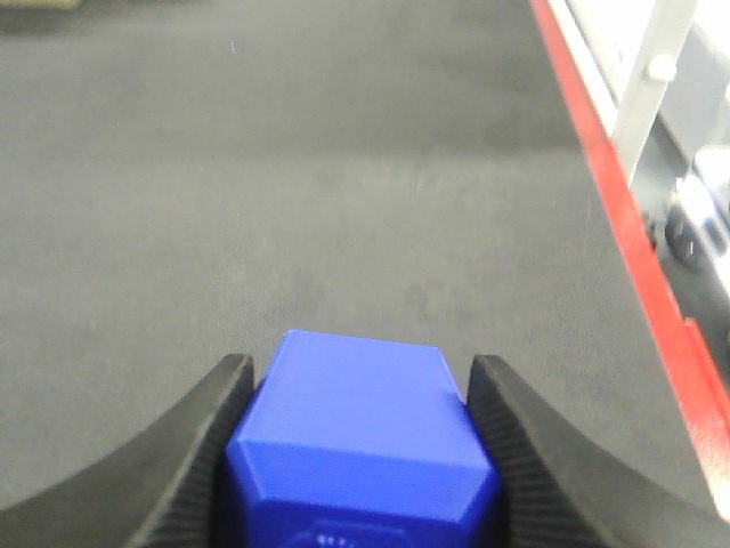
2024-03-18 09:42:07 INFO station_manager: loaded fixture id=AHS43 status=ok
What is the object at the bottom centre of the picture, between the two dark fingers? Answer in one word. Block
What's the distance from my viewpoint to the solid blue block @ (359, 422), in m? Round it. about 0.10 m
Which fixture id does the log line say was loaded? The log line says fixture AHS43 was loaded.
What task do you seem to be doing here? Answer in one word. Grasping
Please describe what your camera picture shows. A solid blue block sits between two dark gripper fingers above a plain dark grey surface, with a red strip and some white parts along the right side.
